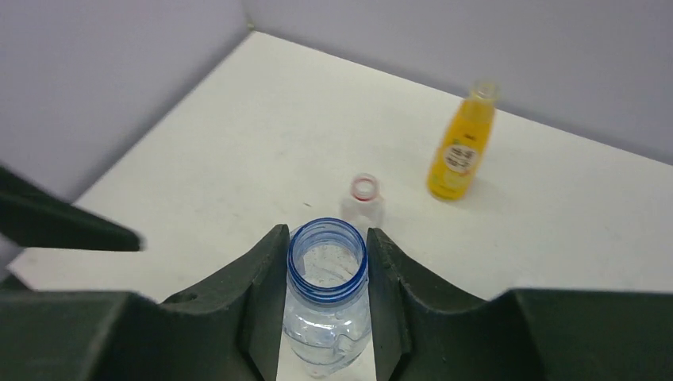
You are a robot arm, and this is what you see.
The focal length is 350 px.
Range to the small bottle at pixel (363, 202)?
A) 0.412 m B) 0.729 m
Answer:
A
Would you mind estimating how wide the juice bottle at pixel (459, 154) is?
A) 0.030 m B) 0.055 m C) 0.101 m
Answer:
B
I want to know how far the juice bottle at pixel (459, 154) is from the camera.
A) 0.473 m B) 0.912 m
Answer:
A
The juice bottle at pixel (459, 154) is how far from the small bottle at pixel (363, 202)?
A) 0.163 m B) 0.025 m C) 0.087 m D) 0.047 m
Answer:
A
